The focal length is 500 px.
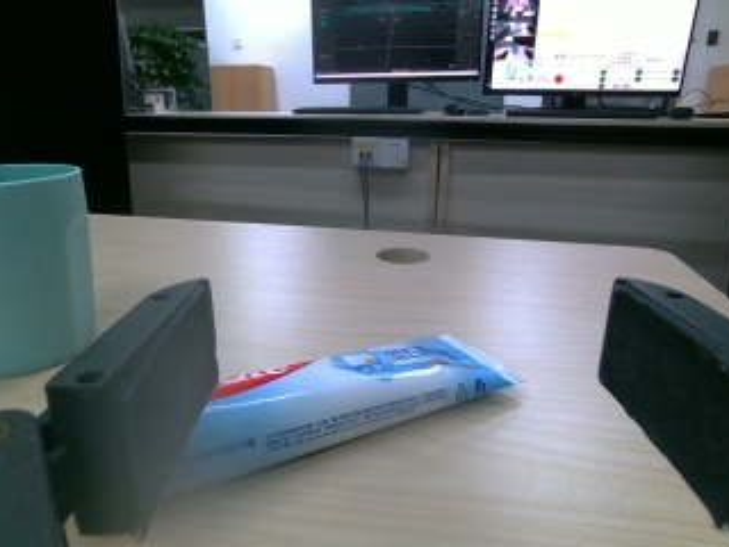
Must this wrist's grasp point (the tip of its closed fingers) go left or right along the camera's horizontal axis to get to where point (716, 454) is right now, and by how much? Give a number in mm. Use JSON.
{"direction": "right", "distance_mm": 40}

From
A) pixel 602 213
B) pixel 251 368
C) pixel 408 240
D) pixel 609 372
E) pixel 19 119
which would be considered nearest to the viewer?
pixel 609 372

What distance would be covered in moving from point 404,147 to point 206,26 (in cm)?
229.7

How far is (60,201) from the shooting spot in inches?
9.69

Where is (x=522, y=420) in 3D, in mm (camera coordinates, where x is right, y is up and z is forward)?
(72, -67, 224)

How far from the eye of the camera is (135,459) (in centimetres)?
6.7

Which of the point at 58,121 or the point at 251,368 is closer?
the point at 251,368

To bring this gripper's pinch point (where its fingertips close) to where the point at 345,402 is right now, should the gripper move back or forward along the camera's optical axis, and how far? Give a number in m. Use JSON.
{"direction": "forward", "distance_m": 0.089}

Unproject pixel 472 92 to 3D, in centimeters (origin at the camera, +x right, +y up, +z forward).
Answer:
(39.5, 66.1, 180.0)

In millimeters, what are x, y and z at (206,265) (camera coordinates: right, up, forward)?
(-138, 7, 433)

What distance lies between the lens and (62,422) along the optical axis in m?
0.062

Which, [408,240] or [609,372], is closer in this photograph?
[609,372]

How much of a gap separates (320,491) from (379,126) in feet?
3.470

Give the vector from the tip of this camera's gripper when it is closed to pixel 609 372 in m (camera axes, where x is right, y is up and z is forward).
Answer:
(0.038, -0.013, -0.017)

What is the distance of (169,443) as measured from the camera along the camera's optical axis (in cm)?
7.8

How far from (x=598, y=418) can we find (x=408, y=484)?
0.097m

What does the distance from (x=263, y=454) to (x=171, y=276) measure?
0.851ft

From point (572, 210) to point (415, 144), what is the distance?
1.639 feet

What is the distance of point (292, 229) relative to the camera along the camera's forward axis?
1.824ft

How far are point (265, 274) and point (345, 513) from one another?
260mm

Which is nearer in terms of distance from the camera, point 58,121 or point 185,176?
point 58,121

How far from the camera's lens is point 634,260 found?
44.4 cm

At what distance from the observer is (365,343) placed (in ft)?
0.962

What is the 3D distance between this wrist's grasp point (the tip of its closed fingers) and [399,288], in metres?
0.270

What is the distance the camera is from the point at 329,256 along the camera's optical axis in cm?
45.8

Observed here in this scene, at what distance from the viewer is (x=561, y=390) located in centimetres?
24.5

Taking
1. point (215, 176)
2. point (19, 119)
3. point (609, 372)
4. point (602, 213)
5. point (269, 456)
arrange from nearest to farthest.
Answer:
point (609, 372) < point (269, 456) < point (19, 119) < point (602, 213) < point (215, 176)
